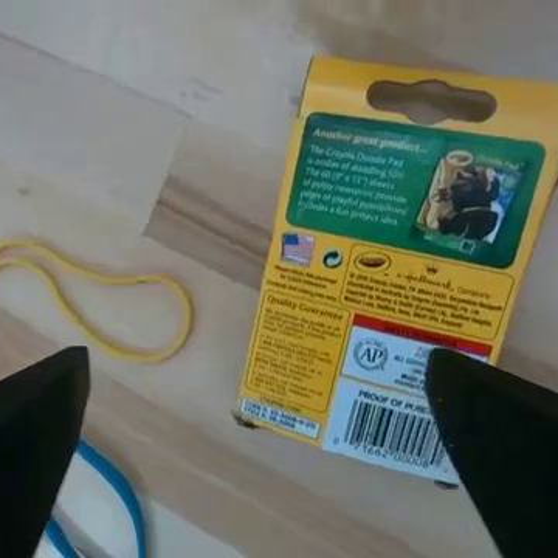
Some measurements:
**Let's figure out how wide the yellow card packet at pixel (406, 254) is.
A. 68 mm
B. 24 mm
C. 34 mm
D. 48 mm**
A

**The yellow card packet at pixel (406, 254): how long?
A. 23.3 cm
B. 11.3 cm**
B

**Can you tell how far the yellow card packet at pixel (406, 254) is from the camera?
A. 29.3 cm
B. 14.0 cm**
B

